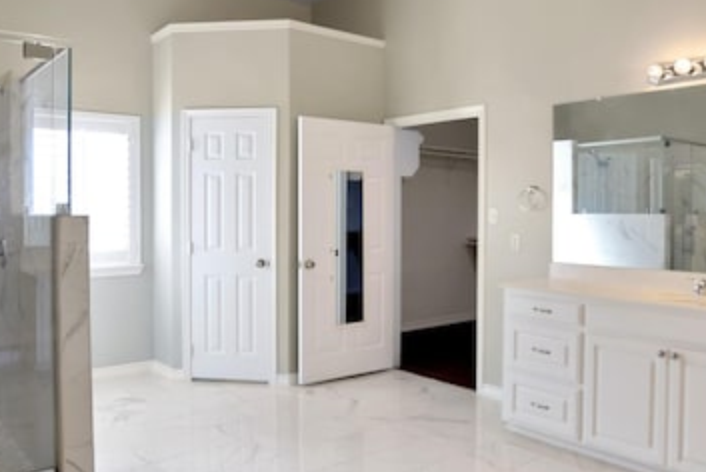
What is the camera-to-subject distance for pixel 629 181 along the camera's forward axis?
3.87 meters

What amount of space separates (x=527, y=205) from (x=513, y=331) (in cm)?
97

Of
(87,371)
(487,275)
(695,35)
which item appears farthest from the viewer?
(487,275)

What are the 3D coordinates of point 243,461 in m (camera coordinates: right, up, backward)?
(-0.57, -1.16, -3.36)

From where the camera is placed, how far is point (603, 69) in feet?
13.0

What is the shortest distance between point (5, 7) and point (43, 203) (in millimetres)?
2321

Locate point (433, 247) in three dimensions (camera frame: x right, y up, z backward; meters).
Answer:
(0.85, -0.12, -7.12)

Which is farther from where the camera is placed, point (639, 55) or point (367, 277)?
point (367, 277)

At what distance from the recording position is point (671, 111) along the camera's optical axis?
3688 mm

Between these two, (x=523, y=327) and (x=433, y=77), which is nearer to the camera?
(x=523, y=327)

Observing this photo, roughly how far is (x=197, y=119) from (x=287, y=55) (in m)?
0.81

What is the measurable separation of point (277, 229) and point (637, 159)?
241 centimetres

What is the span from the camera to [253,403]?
171 inches

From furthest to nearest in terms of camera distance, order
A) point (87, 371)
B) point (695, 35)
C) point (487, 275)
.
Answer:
point (487, 275) > point (695, 35) > point (87, 371)

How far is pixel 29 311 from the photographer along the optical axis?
9.70 ft

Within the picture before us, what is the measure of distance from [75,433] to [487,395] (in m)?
2.79

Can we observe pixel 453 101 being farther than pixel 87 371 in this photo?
Yes

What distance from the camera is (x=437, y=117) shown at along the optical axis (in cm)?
493

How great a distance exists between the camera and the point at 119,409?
4.18 meters

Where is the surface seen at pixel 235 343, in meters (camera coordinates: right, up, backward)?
(-0.88, -0.79, -4.82)

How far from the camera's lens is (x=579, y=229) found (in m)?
4.07

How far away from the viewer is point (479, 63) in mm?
4624

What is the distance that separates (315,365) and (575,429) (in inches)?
78.5
